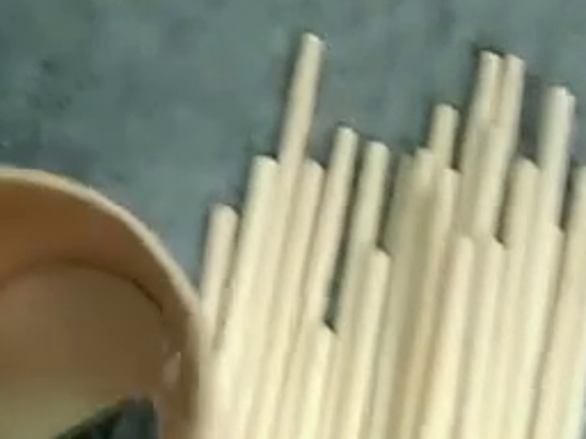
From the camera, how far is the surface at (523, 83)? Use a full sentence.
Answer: Seen from the camera, the surface at (523, 83) lies at a depth of 25.7 cm.
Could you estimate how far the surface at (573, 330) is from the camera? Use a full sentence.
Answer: From the lens, the surface at (573, 330) is about 24.8 cm away.
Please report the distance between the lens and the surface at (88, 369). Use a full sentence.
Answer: The image puts the surface at (88, 369) at a depth of 24.6 cm.
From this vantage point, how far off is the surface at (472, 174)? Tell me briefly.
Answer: The depth of the surface at (472, 174) is 25.1 cm.
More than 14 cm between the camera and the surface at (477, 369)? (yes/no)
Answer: Yes
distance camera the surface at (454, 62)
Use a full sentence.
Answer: The estimated depth of the surface at (454, 62) from the camera is 25.8 cm.
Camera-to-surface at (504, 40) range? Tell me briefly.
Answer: The scene depth at the surface at (504, 40) is 25.9 cm.
